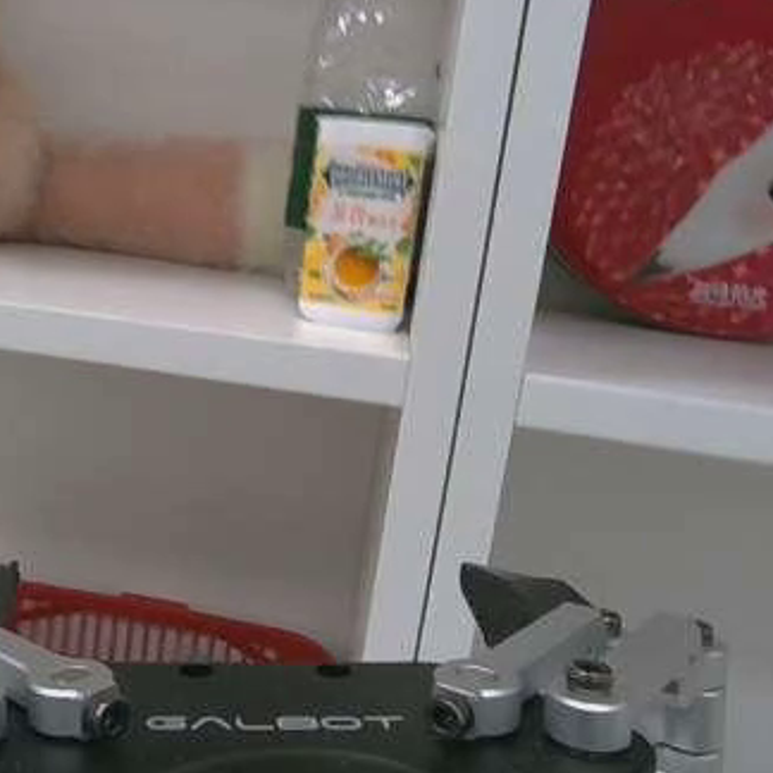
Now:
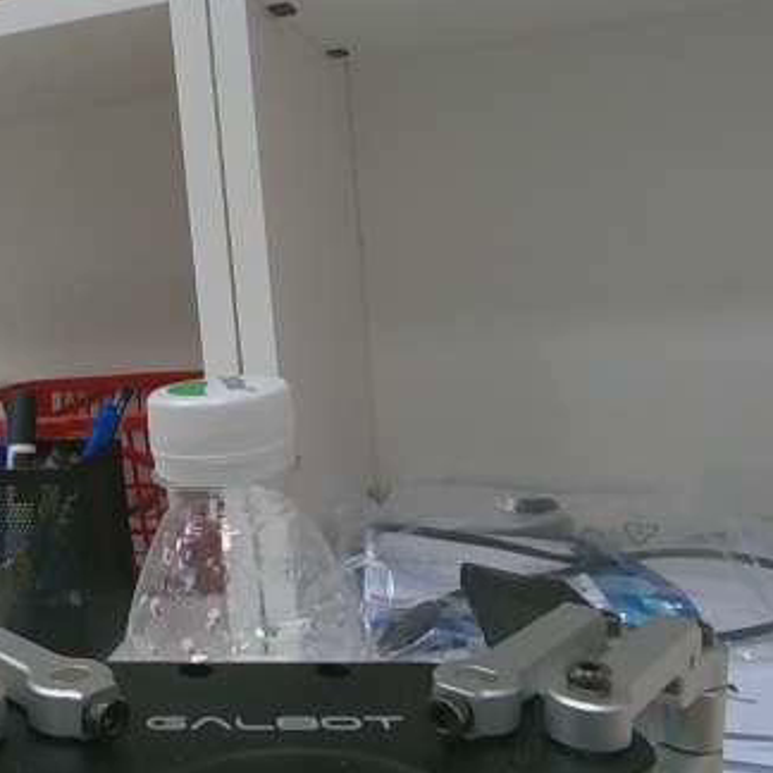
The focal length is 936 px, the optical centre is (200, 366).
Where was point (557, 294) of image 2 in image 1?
[634, 626]
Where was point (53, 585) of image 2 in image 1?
out of view
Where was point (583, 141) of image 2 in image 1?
[708, 479]
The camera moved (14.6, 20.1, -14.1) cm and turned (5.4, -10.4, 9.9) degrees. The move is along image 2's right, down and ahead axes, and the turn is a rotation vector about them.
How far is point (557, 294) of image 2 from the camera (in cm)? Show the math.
Match in image 1: (634, 626)
Lens distortion: small
Corrected for the turn = (634, 626) rotated by (-5.4, 10.4, -9.9) degrees = (934, 653)
Shift in x = 934 - 557 = 377 px
Pixels from centre = 934 - 200 = 734 px
Depth = (focal length * move right - pixels from centre * move ahead) / shift = (936 * 14.6 - 734 * (-14.1)) / 377 = (13665.6 - (-10349.4)) / 377 = 24015 / 377 = 63.7 cm
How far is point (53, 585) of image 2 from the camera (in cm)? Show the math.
Match in image 1: out of view, so can't triangulate
Estimated depth ≈ 47.3 cm
